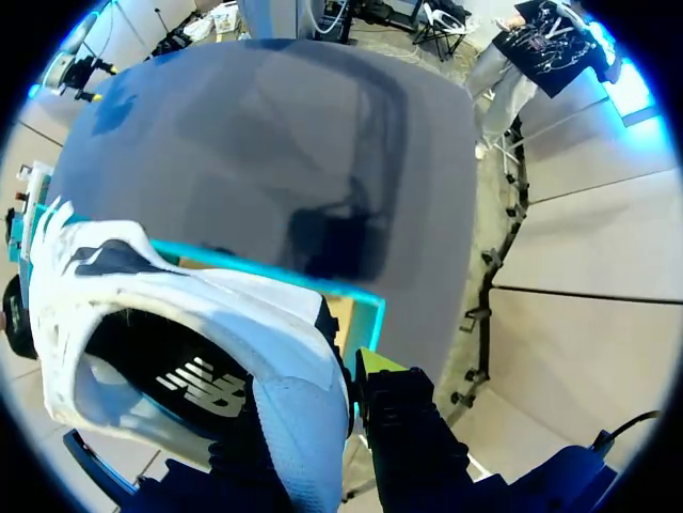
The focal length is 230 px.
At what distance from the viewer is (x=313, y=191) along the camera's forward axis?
1.332 ft

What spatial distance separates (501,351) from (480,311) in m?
0.298

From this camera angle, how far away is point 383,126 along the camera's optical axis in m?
0.427

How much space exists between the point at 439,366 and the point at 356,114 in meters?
0.584

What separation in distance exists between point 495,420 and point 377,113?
1.680 meters

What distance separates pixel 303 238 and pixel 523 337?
1222mm

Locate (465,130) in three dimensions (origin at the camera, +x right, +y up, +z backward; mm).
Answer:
(336, 349, -458)

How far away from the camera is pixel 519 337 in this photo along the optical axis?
2.929ft

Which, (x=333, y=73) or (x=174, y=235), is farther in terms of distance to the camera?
(x=333, y=73)

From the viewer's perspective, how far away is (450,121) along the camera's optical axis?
1.484 feet

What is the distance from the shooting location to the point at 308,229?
0.404 m

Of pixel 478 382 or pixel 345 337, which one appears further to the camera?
pixel 478 382

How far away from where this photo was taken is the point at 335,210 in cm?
41.0

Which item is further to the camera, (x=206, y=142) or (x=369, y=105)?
(x=369, y=105)

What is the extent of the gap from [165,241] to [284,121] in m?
0.354

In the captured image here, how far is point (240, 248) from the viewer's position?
388 millimetres

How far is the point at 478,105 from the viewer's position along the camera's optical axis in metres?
1.283

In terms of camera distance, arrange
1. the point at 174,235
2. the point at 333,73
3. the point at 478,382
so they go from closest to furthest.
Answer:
the point at 174,235 < the point at 333,73 < the point at 478,382

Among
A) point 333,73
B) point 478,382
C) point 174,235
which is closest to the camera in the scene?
point 174,235

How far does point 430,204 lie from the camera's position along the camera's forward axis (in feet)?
1.427

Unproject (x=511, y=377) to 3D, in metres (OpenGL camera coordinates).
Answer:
(1.021, -0.687, -0.915)

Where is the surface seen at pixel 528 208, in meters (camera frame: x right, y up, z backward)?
(1.447, 0.405, -1.241)

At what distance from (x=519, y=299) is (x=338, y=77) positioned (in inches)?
49.73
